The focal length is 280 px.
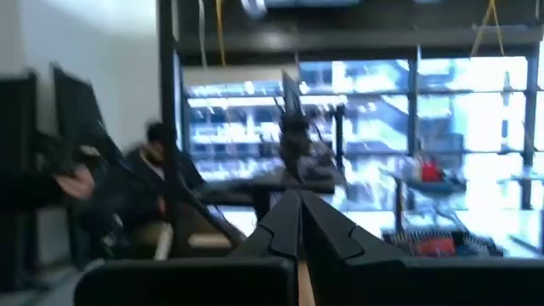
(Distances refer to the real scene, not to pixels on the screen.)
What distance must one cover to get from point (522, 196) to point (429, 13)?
227.9 cm

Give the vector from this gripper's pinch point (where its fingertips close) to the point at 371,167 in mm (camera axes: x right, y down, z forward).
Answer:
(1081, 147, 3091)

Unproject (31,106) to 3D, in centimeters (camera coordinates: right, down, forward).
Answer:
(-149.9, -28.7, 166.1)

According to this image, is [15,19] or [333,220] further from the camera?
[15,19]

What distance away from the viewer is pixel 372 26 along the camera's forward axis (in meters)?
3.06

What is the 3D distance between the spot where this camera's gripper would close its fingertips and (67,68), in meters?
2.82

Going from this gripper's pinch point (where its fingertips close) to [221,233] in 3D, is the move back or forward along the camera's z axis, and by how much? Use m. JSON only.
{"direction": "forward", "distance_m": 0.704}

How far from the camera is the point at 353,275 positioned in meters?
0.05

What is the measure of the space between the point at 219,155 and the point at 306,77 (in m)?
1.38

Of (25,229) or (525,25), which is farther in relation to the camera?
(525,25)

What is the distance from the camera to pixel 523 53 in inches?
116.54

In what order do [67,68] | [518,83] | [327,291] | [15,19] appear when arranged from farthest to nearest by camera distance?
[518,83] > [67,68] > [15,19] > [327,291]

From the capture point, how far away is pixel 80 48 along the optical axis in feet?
7.66

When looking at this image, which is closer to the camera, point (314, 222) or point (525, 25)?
point (314, 222)

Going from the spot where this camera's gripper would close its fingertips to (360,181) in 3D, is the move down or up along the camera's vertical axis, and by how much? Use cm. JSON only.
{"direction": "down", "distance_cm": 30.6}

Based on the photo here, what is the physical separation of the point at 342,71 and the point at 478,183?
6.533ft

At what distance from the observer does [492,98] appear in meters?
3.05

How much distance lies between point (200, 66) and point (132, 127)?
1070mm

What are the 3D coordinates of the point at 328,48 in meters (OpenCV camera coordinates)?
(0.586, -1.204, 3.134)

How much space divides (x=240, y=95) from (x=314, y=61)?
0.95m

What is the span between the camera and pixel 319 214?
0.08m

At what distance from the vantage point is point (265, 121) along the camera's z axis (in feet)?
10.54

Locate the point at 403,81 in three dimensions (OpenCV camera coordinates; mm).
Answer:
(1441, -827, 3131)

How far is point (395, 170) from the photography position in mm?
3132

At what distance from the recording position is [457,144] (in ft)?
10.19

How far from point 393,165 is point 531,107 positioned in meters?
1.61

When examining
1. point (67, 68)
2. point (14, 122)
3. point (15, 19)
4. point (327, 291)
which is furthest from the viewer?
point (67, 68)
